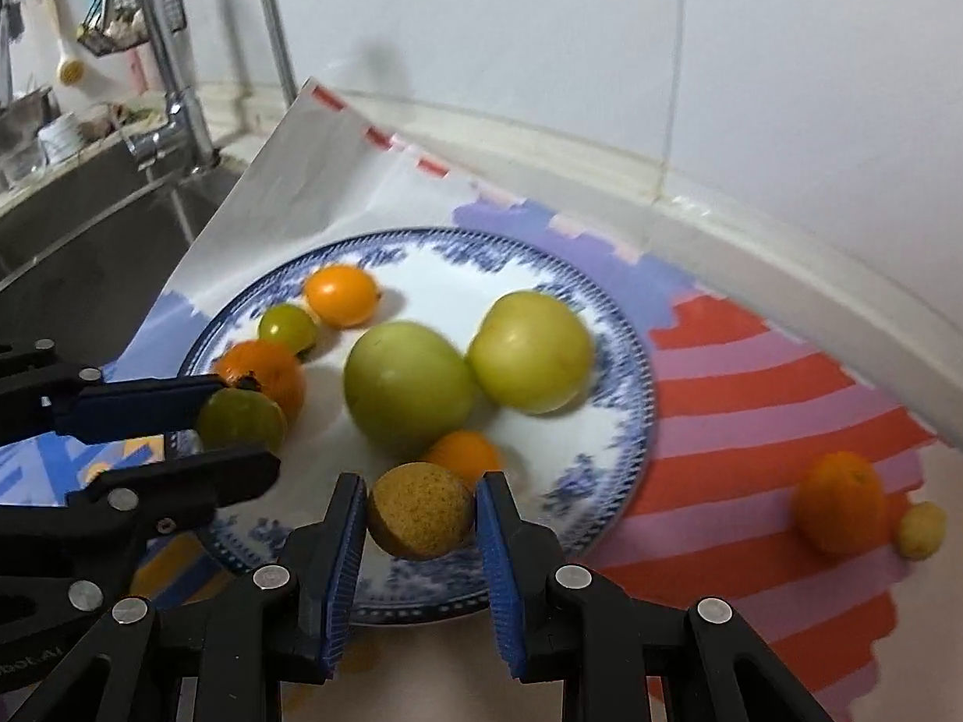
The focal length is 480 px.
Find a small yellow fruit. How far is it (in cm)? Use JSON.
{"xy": [419, 511], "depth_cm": 11.2}
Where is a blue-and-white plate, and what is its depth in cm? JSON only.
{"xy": [575, 462], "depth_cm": 17.4}
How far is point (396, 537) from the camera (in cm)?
11.3
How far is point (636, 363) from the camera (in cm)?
19.9
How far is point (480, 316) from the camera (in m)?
0.241
